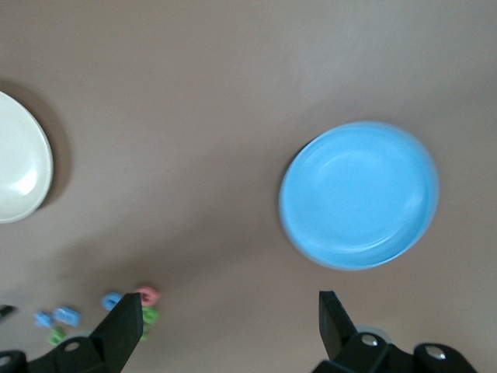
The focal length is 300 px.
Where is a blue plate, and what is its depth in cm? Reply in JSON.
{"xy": [359, 192], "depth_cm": 40.8}
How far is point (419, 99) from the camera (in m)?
0.377
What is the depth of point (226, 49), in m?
0.384
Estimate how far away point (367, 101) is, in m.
0.383
